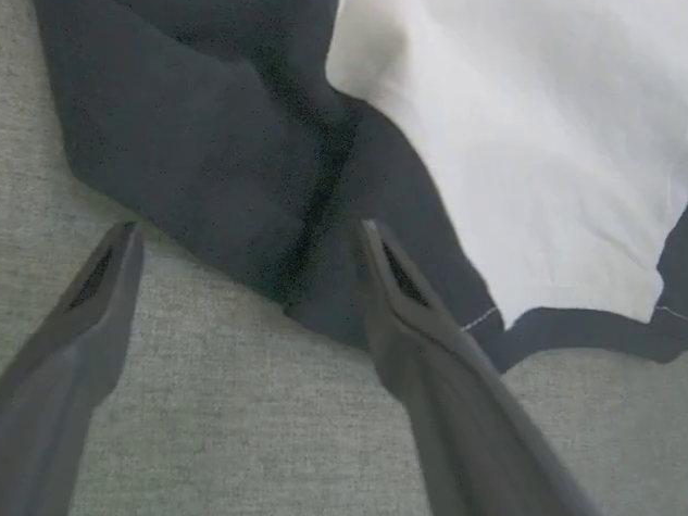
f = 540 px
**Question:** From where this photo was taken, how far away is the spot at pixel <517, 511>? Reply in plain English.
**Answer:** The spot at pixel <517, 511> appears at a camera distance of 7.2 cm.

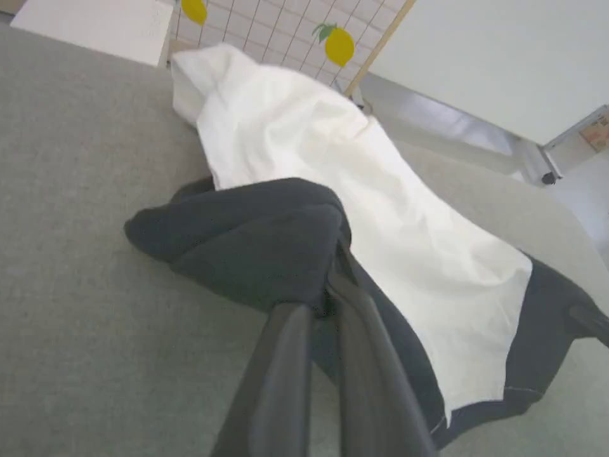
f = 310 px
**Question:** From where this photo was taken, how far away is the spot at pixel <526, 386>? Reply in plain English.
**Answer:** The spot at pixel <526, 386> appears at a camera distance of 26.9 cm.

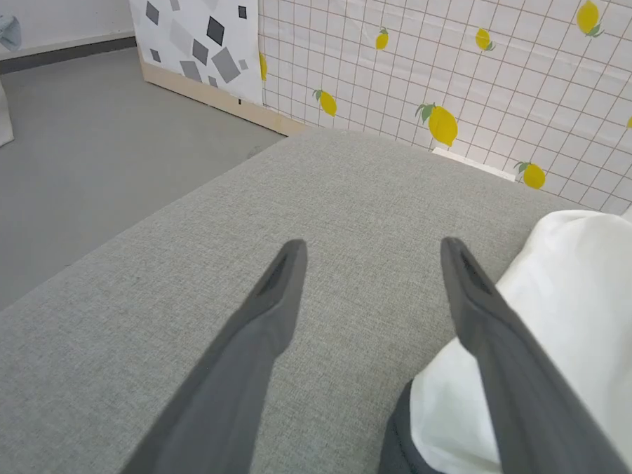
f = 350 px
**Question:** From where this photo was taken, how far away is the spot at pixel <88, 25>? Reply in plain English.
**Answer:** The spot at pixel <88, 25> appears at a camera distance of 149.1 cm.

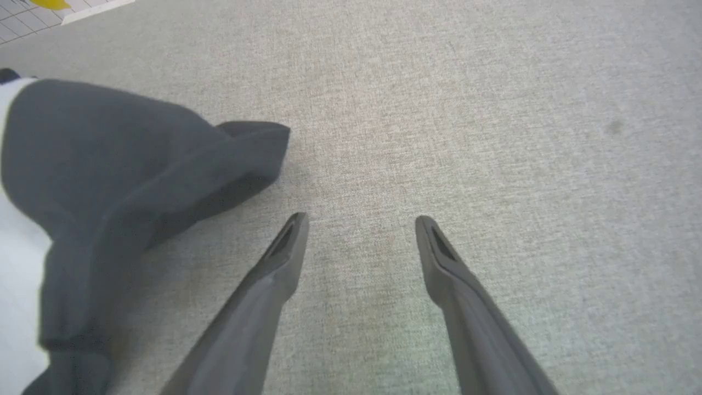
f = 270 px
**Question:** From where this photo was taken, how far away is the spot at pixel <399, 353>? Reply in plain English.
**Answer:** The spot at pixel <399, 353> appears at a camera distance of 11.0 cm.

